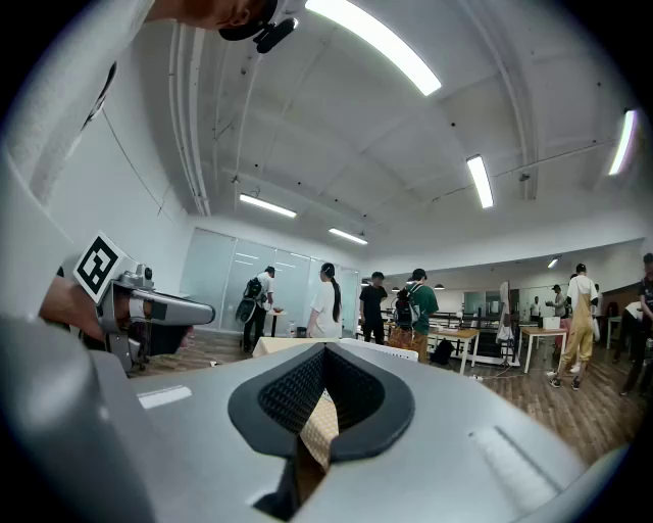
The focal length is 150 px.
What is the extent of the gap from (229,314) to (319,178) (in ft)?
12.423

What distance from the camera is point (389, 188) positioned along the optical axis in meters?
3.202

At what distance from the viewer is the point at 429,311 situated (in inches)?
68.66

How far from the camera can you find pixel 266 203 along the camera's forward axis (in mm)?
2860

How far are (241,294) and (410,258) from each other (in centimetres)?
465.7

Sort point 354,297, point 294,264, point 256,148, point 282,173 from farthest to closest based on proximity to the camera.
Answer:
point 354,297 → point 294,264 → point 282,173 → point 256,148

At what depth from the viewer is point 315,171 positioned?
2.989 meters

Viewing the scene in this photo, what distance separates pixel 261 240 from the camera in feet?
12.827

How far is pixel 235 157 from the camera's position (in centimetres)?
260.8

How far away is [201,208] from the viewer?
2.812 m

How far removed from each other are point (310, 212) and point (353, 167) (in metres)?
1.929

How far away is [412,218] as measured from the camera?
4100 mm

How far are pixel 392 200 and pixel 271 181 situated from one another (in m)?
2.941

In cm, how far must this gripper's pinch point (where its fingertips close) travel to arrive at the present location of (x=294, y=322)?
435.4

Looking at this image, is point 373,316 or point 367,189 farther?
point 367,189

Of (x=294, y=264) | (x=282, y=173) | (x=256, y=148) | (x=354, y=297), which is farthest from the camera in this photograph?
(x=354, y=297)

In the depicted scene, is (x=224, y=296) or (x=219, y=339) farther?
(x=224, y=296)

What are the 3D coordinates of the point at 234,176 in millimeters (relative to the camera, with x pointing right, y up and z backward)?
(-2141, 2058, -2971)

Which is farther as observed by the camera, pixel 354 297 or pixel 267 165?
pixel 354 297

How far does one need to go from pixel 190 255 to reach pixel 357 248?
521.9 cm

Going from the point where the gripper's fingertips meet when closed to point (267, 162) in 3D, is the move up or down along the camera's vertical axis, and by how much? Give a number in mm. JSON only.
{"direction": "up", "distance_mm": 2207}

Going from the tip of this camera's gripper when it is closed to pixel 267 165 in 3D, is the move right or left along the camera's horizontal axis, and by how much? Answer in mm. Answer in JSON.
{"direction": "left", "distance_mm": 1263}

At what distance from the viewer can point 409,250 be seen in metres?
4.229

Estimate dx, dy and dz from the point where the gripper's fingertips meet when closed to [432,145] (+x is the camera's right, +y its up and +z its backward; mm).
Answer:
(1784, 2071, -1808)

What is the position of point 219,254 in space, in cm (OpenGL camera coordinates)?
(-258.6, 24.9, -330.2)

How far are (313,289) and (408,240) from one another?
10.572 feet

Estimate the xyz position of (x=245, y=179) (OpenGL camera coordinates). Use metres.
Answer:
(-1.874, 1.979, -3.052)
